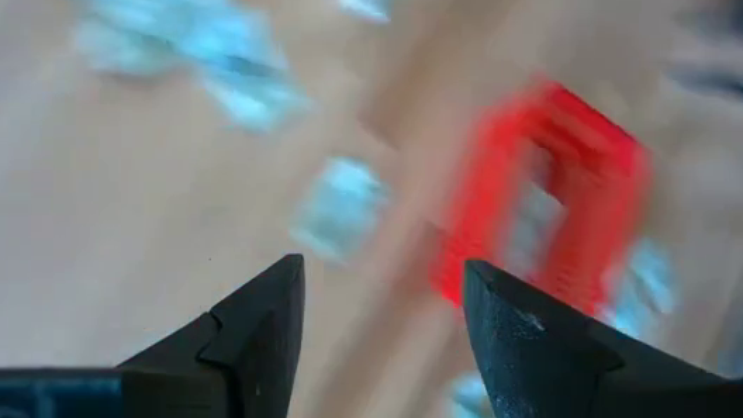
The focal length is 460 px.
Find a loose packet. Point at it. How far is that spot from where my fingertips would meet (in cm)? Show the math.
Where the fingertips would meet: at (391, 282), depth ≈ 11.0 cm
Loose packet: at (339, 206), depth ≈ 27.4 cm
Forward = object depth - fingertip depth = 27.4 - 11.0 = 16.4 cm
Right of the fingertips ≈ -1.6 cm
Down from the fingertips ≈ -1.7 cm
Distance = √(forward² + right² + down²) = √(16.4² + (-1.6)² + (-1.7)²) = 16.6 cm
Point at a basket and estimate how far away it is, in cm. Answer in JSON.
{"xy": [550, 199], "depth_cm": 34.7}
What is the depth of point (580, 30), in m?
0.360
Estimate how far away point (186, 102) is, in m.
0.233
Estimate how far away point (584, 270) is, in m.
0.324
